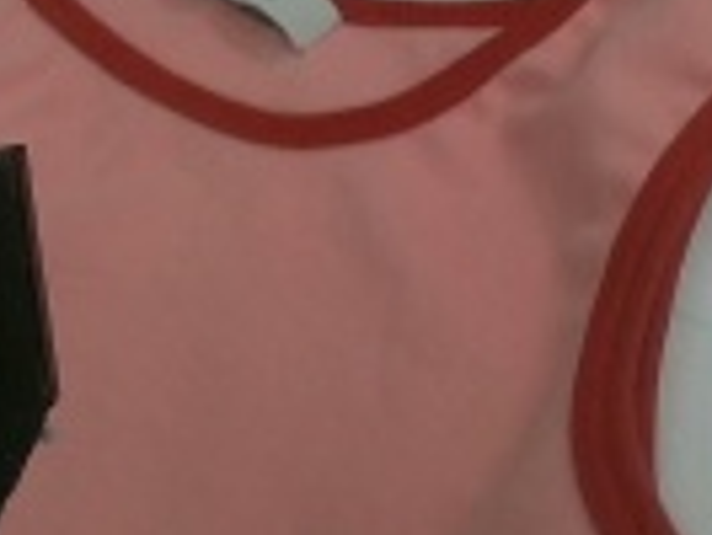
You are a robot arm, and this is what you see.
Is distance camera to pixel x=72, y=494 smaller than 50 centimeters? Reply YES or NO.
YES
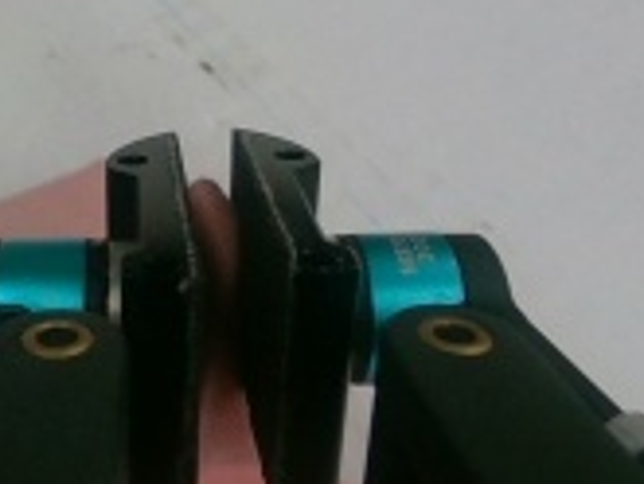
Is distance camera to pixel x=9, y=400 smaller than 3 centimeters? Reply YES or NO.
NO
